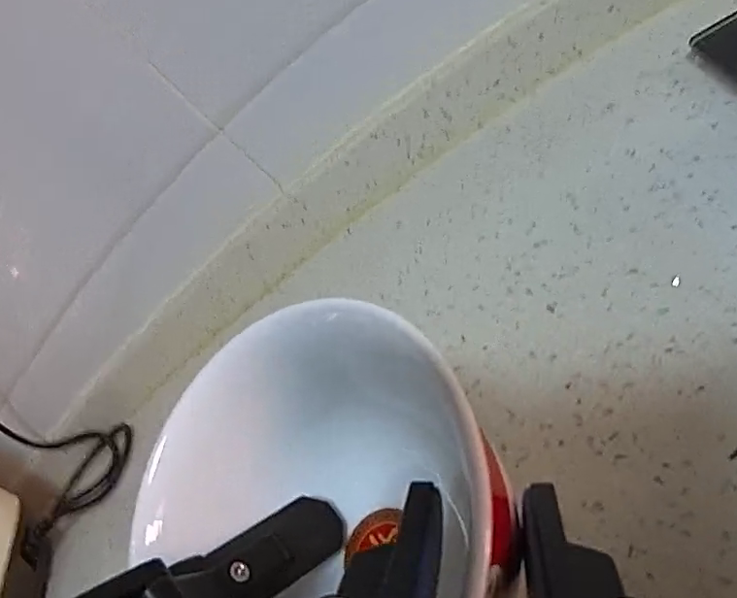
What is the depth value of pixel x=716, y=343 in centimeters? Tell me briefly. It's roughly 13.5 centimetres from the lens.
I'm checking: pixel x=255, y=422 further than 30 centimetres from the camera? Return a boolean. False
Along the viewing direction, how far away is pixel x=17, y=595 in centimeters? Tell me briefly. About 38.2 centimetres.
